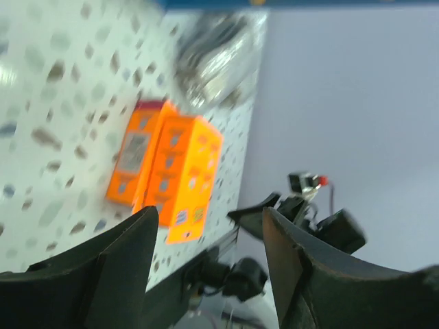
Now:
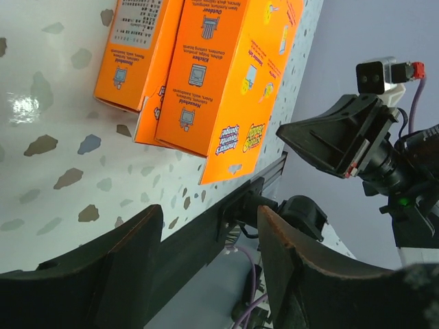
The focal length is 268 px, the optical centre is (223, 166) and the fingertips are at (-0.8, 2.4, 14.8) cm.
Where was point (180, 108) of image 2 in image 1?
[155, 202]
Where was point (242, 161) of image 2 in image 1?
[192, 229]
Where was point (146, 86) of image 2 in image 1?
[136, 191]
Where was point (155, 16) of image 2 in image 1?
[141, 159]
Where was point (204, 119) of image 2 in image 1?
[168, 207]
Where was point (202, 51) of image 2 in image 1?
[165, 174]
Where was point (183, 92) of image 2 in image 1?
[156, 194]
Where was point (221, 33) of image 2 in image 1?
[175, 166]
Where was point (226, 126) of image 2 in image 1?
[180, 210]
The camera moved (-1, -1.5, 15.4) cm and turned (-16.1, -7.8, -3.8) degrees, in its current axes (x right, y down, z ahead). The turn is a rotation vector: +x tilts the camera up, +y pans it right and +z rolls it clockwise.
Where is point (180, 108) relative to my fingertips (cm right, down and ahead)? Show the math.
In image 1: (155, 202)
Lens distortion: small
Without the rotation = (155, 202) rotated by (16.1, 7.8, 3.8) degrees = (193, 123)
Parallax in y = 123 - 108 = 15 px
Pixels from centre = 123 - 166 = -43 px
Depth = (focal length * move down - pixels from centre * move ahead) / parallax = (268 * (-1.5) - (-43) * 15.4) / 15 = (-402 - (-662.2)) / 15 = 260.2 / 15 = 17.3 cm
Right of the camera = (x - centre x) * depth / focal length = (180 - 223) * 17.3 / 268 = -2.8 cm
Down from the camera = (y - centre y) * depth / focal length = (108 - 166) * 17.3 / 268 = -3.7 cm
Offset = (right, down, depth) - fingertips = (-2.8, -3.7, 17.3) - (-0.8, 2.4, 14.8) = (-2.0, -6.1, 2.5) cm
Between the fingers? no
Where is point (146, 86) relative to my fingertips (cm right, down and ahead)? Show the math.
In image 1: (136, 191)
Lens distortion: small
Without the rotation = (136, 191) rotated by (16.1, 7.8, 3.8) degrees = (175, 111)
Parallax in x = 175 - 146 = 29 px
Pixels from centre = 175 - 223 = -48 px
Depth = (focal length * move right - pixels from centre * move ahead) / parallax = (268 * (-1) - (-48) * 15.4) / 29 = (-268 - (-739.2)) / 29 = 471.2 / 29 = 16.2 cm
Right of the camera = (x - centre x) * depth / focal length = (146 - 223) * 16.2 / 268 = -4.7 cm
Down from the camera = (y - centre y) * depth / focal length = (86 - 166) * 16.2 / 268 = -4.8 cm
Offset = (right, down, depth) - fingertips = (-4.7, -4.8, 16.2) - (-0.8, 2.4, 14.8) = (-3.9, -7.2, 1.4) cm
Between the fingers? no
